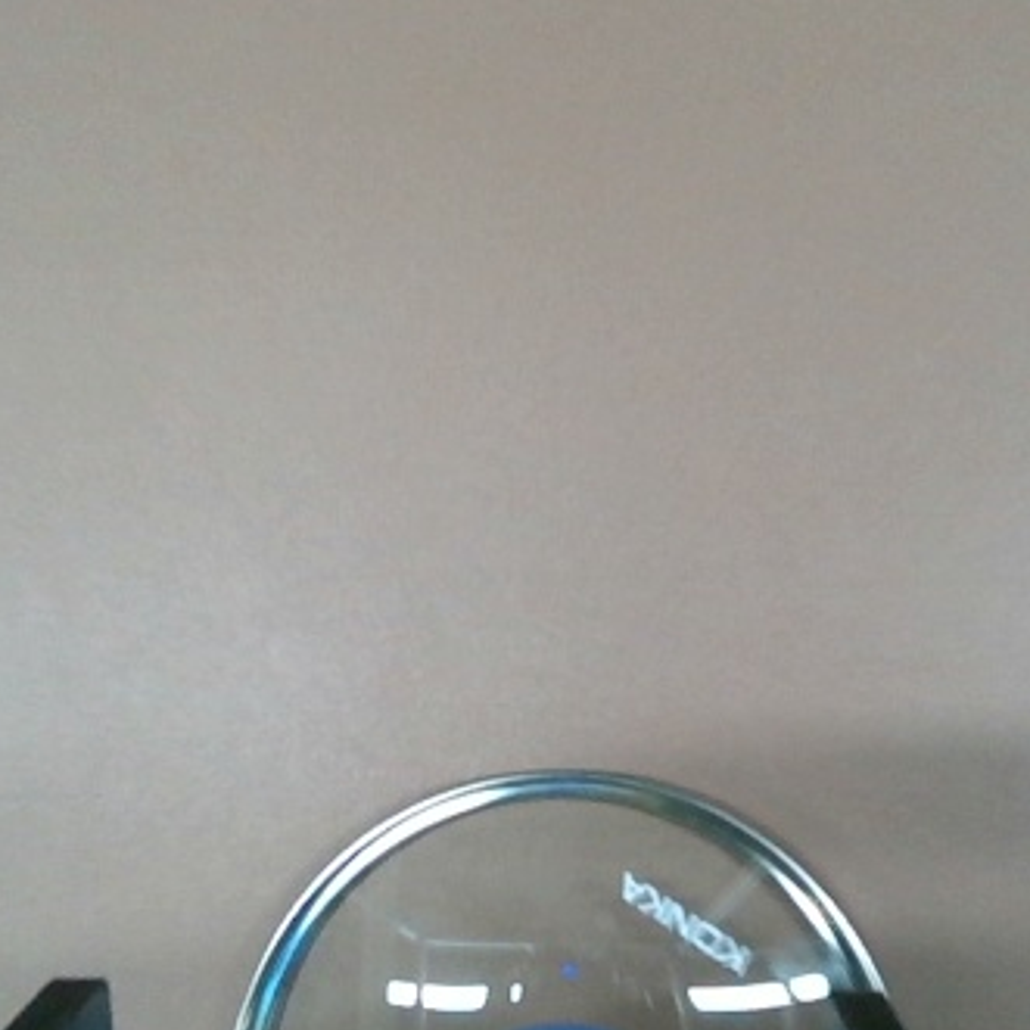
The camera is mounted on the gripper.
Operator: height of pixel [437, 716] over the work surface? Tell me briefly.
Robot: It's 0.0 cm up.
